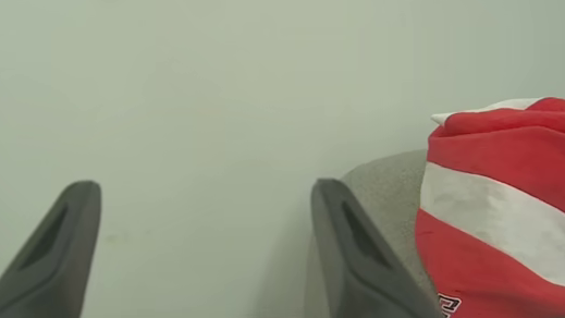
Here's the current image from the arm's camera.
Q: I'd like the distance from the camera to the point at 461,224.
[A] 8.1 inches
[B] 2.8 inches
[C] 4.8 inches
[D] 13.9 inches
A: D
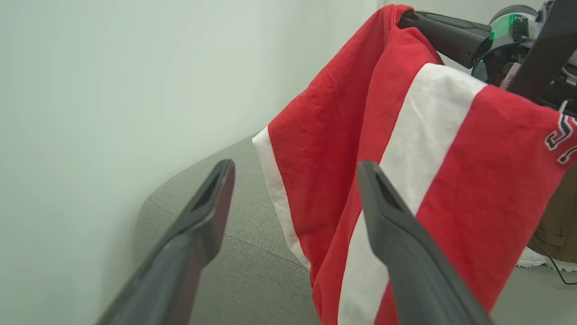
Q: I'd like the distance from the camera to the point at 508,66.
[A] 8.4 inches
[B] 14.1 inches
[C] 2.9 inches
[D] 5.0 inches
A: A
